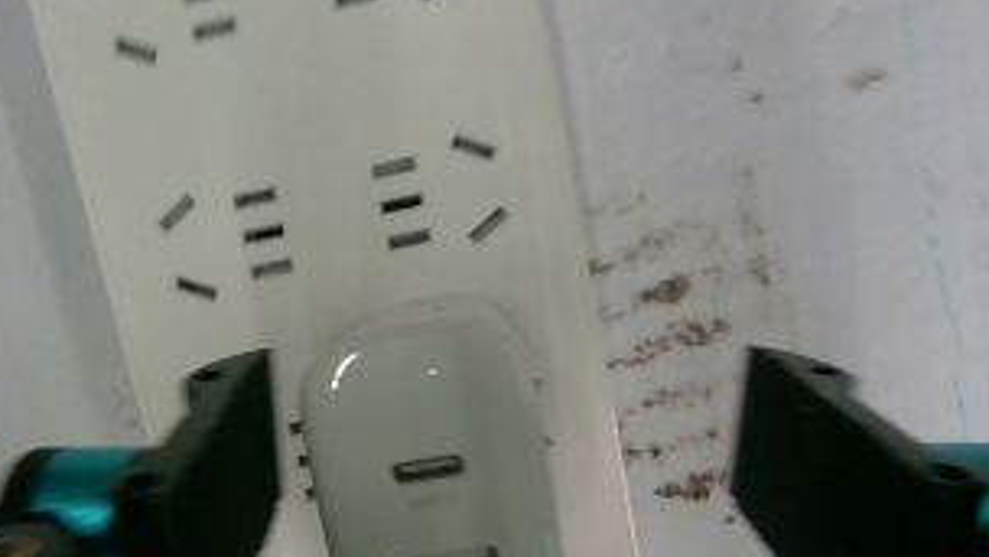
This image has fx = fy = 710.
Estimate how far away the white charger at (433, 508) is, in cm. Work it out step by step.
Physical size ≈ 3.6 cm
Endpoints: (325, 525), (550, 490)
Apparent size = √((550 − 325)² + (525 − 490)²) = 228 px
Distance = focal length × physical size ÷ apparent size = 710 × 3.6 ÷ 228 = 11.2 cm
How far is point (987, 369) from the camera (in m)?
0.156
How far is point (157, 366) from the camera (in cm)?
12.9
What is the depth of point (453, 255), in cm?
12.6
